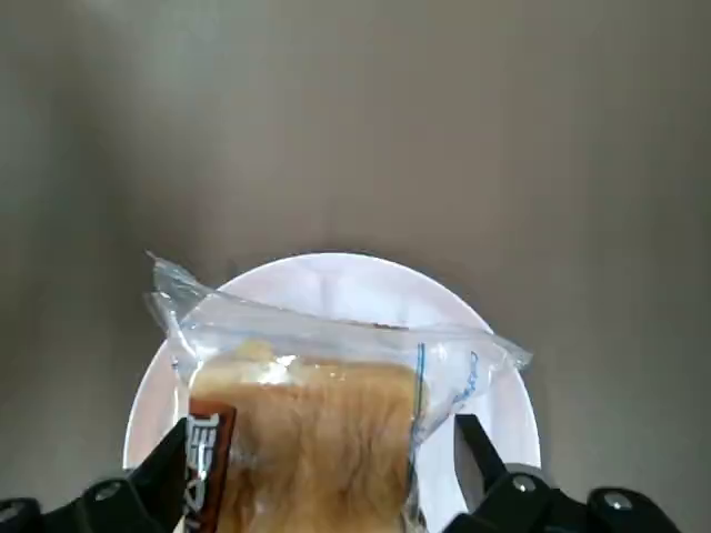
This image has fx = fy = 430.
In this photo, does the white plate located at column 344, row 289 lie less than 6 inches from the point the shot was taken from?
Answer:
no
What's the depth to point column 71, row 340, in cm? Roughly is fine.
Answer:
22 centimetres
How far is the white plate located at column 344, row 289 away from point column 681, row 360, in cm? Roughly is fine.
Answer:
17 centimetres
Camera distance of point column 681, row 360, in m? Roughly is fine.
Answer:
0.21 metres
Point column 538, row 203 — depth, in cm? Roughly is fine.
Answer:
22 centimetres
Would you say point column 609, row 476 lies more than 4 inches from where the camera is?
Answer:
yes
